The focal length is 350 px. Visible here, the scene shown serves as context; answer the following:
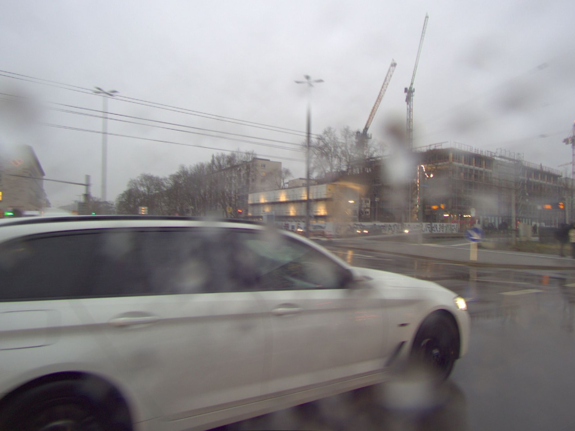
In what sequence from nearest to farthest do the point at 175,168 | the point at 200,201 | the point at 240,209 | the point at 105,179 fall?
the point at 105,179, the point at 240,209, the point at 175,168, the point at 200,201

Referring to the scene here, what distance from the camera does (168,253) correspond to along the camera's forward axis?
230cm

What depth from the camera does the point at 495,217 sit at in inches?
538

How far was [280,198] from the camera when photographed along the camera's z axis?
243 feet

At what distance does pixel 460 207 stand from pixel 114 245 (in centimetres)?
1453

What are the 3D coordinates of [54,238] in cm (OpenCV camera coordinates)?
(-131, 12, 196)

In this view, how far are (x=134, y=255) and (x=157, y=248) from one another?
0.49ft

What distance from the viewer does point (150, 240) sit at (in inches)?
90.7

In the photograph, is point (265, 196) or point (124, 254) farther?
point (265, 196)

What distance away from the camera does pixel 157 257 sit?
2630 mm

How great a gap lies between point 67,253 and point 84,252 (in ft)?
0.38

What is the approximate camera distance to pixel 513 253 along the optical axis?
43.8 feet

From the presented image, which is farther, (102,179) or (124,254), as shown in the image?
(102,179)

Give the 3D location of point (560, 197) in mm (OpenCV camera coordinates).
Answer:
(22745, -1494, 30111)

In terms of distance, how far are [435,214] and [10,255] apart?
14767 mm

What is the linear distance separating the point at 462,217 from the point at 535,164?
2963 mm

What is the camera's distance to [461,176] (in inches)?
559

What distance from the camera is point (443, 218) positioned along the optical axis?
14470 millimetres

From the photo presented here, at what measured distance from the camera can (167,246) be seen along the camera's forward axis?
2.25 metres

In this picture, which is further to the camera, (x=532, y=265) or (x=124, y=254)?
(x=532, y=265)

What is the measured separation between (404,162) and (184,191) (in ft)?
146

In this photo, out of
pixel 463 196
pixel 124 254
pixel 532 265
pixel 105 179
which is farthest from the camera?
pixel 105 179

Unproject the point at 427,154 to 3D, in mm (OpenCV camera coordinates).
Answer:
(28225, -11923, 72456)
